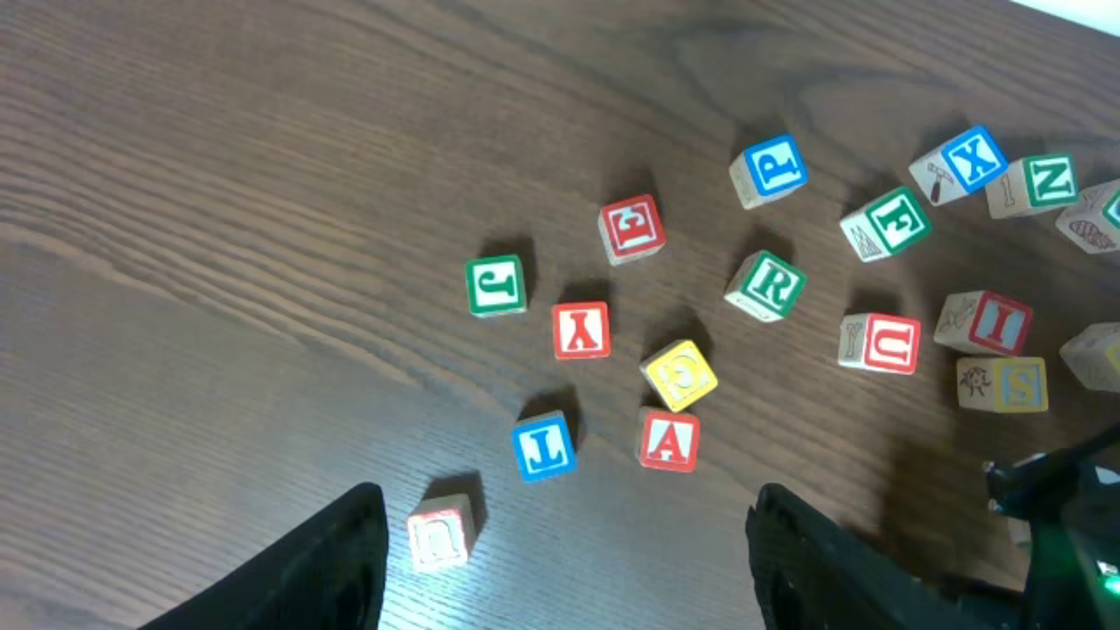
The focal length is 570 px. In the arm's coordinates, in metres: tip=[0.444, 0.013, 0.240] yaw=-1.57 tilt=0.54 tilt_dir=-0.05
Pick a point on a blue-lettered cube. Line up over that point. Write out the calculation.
Blue-lettered cube: at (543, 436)
Where the gripper would land: (549, 404)
Error right in the image: about -0.003 m
Error up in the image: about -0.015 m
Image right, in the arm's axes = (cos(yaw), sin(yaw)) = (cos(-1.57), sin(-1.57)) = (0.001, -1.000)
Image up, in the arm's axes = (-sin(yaw), cos(yaw)) = (1.000, 0.001)
Move = error right * image right + error up * image up = -0.003 * (0.001, -1.000) + (-0.015) * (1.000, 0.001) = (-0.015, 0.003) m
Goal = tip + move = (0.444, 0.013) + (-0.015, 0.003) = (0.429, 0.016) m
Distance to move = sqrt((-0.015)^2 + 0.003^2) = 0.015 m
Already lined up (within 0.02 m)? 0.015 < 0.02, so yes
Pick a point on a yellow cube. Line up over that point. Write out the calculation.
Yellow cube: at (678, 373)
Where the gripper would land: (549, 404)
Error right in the image: about 0.070 m
Error up in the image: about 0.020 m
Image right, in the arm's axes = (cos(yaw), sin(yaw)) = (cos(-1.57), sin(-1.57)) = (0.001, -1.000)
Image up, in the arm's axes = (-sin(yaw), cos(yaw)) = (1.000, 0.001)
Move = error right * image right + error up * image up = 0.070 * (0.001, -1.000) + 0.020 * (1.000, 0.001) = (0.020, -0.070) m
Goal = tip + move = (0.444, 0.013) + (0.020, -0.070) = (0.464, -0.057) m
Distance to move = sqrt(0.020^2 + (-0.070)^2) = 0.073 m
Already lined up (within 0.02 m)? 0.073 >= 0.02, so no
